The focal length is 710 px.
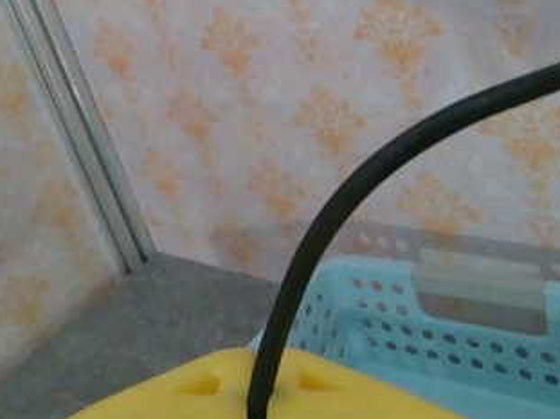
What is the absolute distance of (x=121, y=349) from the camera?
23.86 inches

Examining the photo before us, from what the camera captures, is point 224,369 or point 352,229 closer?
point 224,369

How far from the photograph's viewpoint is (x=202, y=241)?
67.3 cm

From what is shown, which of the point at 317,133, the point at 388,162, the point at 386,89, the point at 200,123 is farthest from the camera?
the point at 200,123

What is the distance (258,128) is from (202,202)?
0.127 metres

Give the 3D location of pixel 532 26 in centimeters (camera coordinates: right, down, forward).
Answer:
(13.0, -9.4, 35.6)

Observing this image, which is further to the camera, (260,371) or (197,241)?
(197,241)

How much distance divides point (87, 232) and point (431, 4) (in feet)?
1.466

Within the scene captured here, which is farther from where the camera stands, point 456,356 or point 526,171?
point 456,356

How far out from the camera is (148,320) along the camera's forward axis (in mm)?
631

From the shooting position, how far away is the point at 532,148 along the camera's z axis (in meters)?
0.397

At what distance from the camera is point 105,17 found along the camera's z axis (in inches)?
22.74

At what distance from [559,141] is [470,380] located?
0.162 m

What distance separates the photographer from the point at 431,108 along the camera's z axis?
16.74 inches

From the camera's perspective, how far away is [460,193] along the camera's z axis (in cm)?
44.7

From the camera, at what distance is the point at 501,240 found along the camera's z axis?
1.469ft

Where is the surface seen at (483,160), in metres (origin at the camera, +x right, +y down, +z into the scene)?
(0.121, -0.030, 0.423)

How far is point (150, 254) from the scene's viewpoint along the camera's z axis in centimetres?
73.4

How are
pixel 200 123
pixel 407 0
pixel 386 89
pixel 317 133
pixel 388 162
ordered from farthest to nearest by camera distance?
1. pixel 200 123
2. pixel 317 133
3. pixel 386 89
4. pixel 407 0
5. pixel 388 162

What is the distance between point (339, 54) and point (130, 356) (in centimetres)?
31.1

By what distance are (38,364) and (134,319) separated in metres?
0.089

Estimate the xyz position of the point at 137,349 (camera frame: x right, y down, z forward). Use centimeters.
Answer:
(-11.8, 11.5, 60.0)

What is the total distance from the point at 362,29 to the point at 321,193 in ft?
0.478
